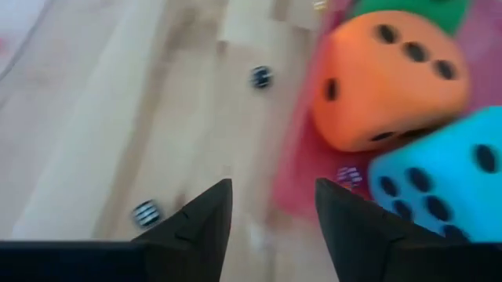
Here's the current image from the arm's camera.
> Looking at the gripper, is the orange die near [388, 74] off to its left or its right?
right
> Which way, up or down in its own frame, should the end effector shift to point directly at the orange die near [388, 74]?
up
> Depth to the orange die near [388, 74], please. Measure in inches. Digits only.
6.0
